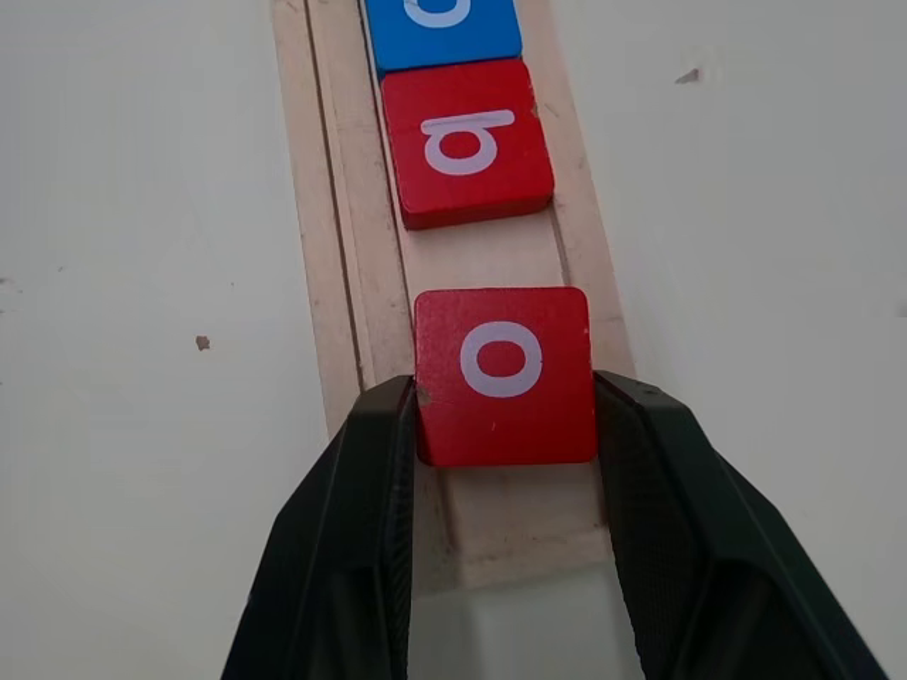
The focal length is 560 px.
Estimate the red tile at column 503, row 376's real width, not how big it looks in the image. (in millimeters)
29 mm
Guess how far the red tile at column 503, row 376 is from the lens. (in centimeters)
9.3 cm
